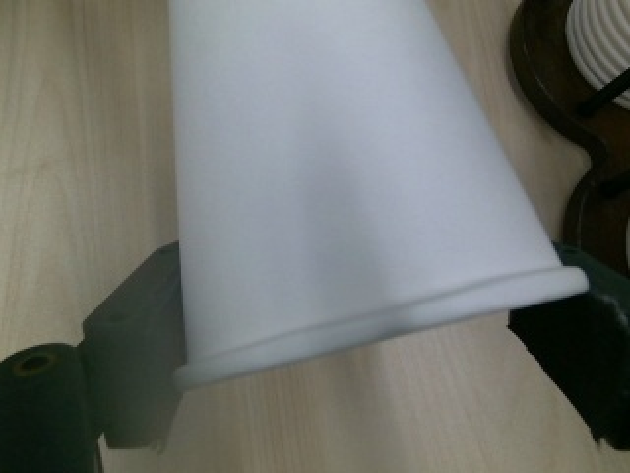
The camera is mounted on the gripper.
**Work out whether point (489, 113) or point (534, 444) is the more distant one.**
point (489, 113)

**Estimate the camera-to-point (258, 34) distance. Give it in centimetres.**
7.1 cm

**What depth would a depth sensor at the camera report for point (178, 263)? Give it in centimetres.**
8.0 cm

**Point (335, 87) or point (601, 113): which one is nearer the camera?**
point (335, 87)

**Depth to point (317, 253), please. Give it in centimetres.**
5.9 cm

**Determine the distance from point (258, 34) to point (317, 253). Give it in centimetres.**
3.9 cm

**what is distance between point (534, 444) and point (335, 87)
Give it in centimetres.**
16.2 cm

